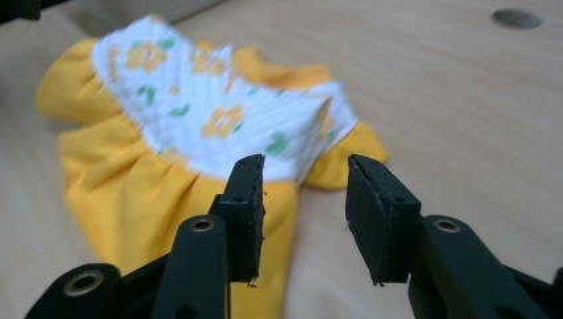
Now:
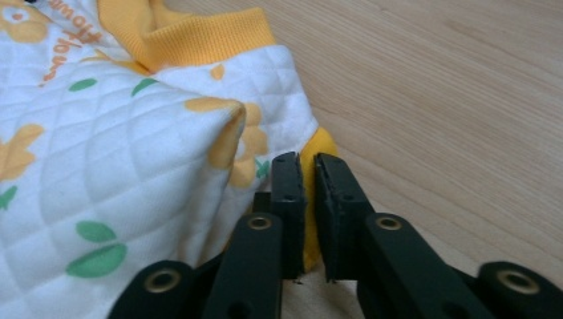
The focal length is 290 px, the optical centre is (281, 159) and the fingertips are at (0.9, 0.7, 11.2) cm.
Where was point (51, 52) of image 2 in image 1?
[225, 81]
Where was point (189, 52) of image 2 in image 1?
[290, 82]
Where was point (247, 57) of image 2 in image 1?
[320, 87]
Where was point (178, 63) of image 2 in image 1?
[282, 88]
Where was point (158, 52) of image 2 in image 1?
[274, 81]
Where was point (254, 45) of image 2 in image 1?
[321, 80]
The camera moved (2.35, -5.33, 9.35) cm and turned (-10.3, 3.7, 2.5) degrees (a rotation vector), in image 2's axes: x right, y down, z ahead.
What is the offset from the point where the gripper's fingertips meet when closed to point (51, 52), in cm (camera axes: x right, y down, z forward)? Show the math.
In image 1: (225, 81)
Lens distortion: small
Corrected for the turn = (225, 81) rotated by (10.3, -3.7, -2.5) degrees = (196, 23)
Disparity in x = 196 - 51 = 145 px
Pixels from centre = 196 - 281 = -85 px
Depth = (focal length * move right - pixels from centre * move ahead) / disparity = (290 * 2.35 - (-85) * 9.35) / 145 = (681.5 - (-794.75)) / 145 = 1476.25 / 145 = 10.2 cm
Right of the camera = (x - centre x) * depth / focal length = (51 - 281) * 10.2 / 290 = -8.1 cm
Down from the camera = (y - centre y) * depth / focal length = (52 - 159) * 10.2 / 290 = -3.8 cm
From the fingertips = (right, down, depth) - fingertips = (-8.1, -3.8, 10.2) - (0.9, 0.7, 11.2) = (-9.0, -4.5, -1.0) cm
If I closed now, would that point be between the fingertips? no
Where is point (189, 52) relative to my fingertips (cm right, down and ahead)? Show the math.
In image 1: (290, 82)
Lens distortion: small
Corrected for the turn = (290, 82) rotated by (10.3, -3.7, -2.5) degrees = (266, 23)
Disparity in x = 266 - 189 = 77 px
Pixels from centre = 266 - 281 = -15 px
Depth = (focal length * move right - pixels from centre * move ahead) / disparity = (290 * 2.35 - (-15) * 9.35) / 77 = (681.5 - (-140.25)) / 77 = 821.75 / 77 = 10.7 cm
Right of the camera = (x - centre x) * depth / focal length = (189 - 281) * 10.7 / 290 = -3.4 cm
Down from the camera = (y - centre y) * depth / focal length = (52 - 159) * 10.7 / 290 = -3.9 cm
From the fingertips = (right, down, depth) - fingertips = (-3.4, -3.9, 10.7) - (0.9, 0.7, 11.2) = (-4.3, -4.6, -0.5) cm
If I closed now, would that point be between the fingertips? no
